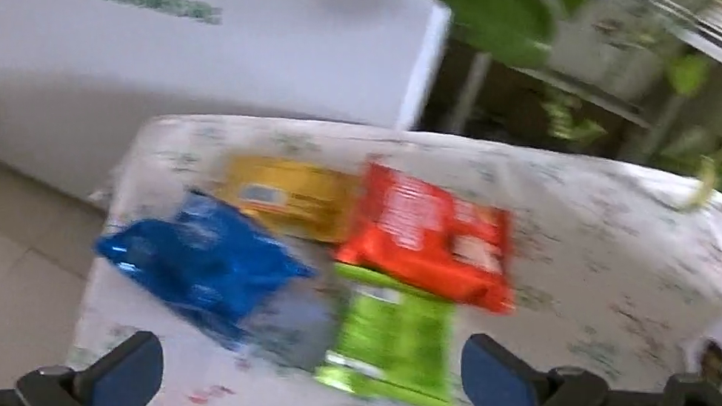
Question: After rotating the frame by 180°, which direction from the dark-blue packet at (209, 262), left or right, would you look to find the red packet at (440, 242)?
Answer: Left

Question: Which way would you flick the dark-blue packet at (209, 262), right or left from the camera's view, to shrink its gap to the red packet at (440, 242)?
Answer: Right

